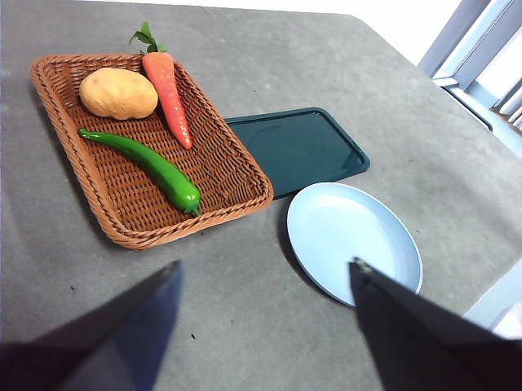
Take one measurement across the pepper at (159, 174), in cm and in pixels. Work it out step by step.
True size ≈ 14.3 cm
Opposite edges: (104, 132), (200, 205)
Size in the image = √((200 − 104)² + (205 − 132)²) = 121 px
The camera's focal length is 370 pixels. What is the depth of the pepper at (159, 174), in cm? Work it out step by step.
Depth = focal length × true size ÷ size in the image = 370 × 14.3 ÷ 121 = 43.7 cm
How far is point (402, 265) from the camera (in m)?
0.521
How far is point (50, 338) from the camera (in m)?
0.079
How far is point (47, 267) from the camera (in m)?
0.352
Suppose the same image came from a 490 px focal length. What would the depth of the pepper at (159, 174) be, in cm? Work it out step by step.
Depth = focal length × true size ÷ size in the image = 490 × 14.3 ÷ 121 = 57.9 cm
